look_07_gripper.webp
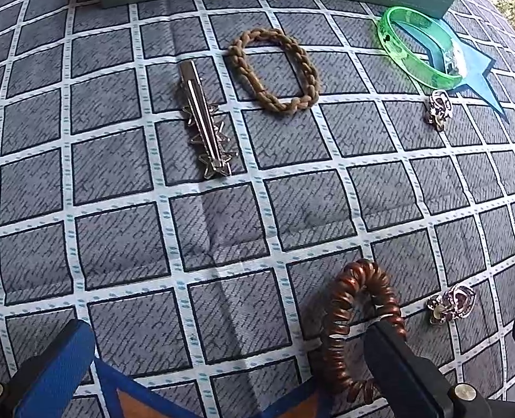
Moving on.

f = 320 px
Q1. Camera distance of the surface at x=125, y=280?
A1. I'd estimate 4.8 inches.

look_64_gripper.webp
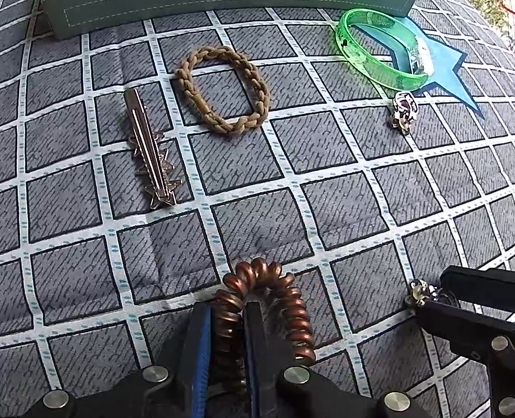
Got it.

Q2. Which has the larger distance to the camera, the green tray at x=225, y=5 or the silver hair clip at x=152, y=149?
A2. The green tray, I'd say.

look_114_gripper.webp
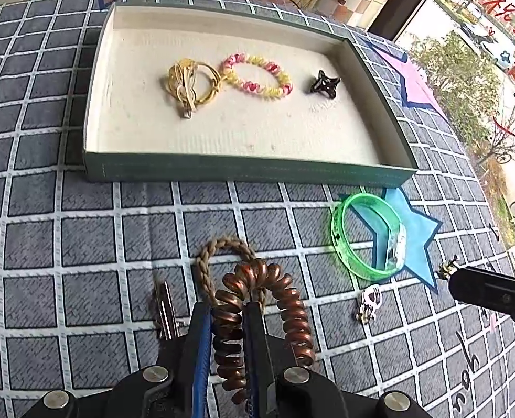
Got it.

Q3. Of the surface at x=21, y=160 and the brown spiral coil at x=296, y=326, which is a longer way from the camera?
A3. The surface at x=21, y=160.

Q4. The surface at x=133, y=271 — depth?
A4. The camera is 7.6 inches from the surface at x=133, y=271.

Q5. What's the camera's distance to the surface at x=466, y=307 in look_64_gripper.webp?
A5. Depth: 5.8 inches.

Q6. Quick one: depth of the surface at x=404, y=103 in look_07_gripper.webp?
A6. Roughly 7.1 inches.

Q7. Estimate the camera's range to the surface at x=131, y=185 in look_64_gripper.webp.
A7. 5.5 inches from the camera.

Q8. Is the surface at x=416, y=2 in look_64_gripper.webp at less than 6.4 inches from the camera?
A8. no

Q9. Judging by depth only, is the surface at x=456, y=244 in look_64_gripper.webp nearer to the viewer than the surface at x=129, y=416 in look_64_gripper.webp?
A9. no

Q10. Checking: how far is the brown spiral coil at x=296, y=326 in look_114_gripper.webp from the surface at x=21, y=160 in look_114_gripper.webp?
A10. approx 8.9 inches

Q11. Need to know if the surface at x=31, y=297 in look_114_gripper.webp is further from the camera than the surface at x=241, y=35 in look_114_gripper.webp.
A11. no

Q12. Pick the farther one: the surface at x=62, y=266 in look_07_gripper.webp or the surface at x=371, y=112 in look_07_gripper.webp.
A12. The surface at x=371, y=112 in look_07_gripper.webp is further away.

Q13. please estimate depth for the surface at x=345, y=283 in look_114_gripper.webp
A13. Estimated at 9.6 inches.

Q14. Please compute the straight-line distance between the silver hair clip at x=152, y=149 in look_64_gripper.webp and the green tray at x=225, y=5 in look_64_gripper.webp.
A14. It comes to 5.1 inches.

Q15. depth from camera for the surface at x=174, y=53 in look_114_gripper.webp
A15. Roughly 11.7 inches from the viewpoint.

